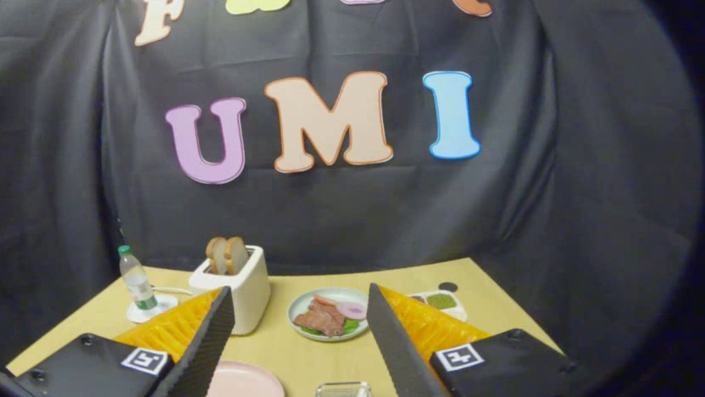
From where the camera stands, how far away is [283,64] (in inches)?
28.62

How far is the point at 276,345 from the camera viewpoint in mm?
495

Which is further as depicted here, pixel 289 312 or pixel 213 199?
pixel 213 199

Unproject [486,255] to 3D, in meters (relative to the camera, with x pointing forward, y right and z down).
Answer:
(0.894, 0.486, 0.236)

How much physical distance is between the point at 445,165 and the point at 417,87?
0.936 feet

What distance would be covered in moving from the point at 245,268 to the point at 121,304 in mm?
432

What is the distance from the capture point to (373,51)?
0.732m

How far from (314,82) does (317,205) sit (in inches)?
16.84

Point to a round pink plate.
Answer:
(240, 396)

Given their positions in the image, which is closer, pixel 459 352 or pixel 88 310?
pixel 459 352

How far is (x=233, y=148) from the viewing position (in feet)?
2.567

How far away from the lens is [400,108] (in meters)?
0.782

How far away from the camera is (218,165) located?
0.793 metres

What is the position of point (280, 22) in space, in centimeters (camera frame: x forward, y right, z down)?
(68.6, -20.3, -63.5)

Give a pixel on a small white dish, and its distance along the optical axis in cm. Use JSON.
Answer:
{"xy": [441, 302], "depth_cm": 61.3}

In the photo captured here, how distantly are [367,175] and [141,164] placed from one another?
0.779 m

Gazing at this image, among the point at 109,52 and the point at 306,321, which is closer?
the point at 306,321

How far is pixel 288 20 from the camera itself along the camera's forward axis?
0.686m

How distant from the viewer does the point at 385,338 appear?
115 mm

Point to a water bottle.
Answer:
(137, 281)

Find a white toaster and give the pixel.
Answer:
[236, 289]
